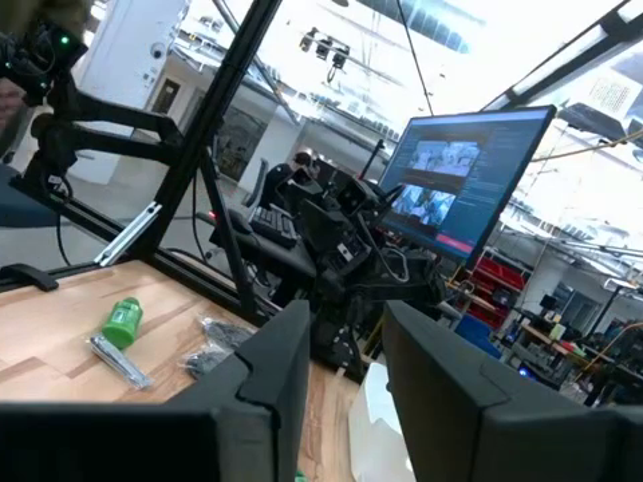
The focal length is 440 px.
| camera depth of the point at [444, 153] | 1.35m |
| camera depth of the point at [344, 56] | 4.82m |
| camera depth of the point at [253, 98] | 5.02m |
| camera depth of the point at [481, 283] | 5.21m |
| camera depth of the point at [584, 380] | 4.43m |
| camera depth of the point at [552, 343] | 4.89m |
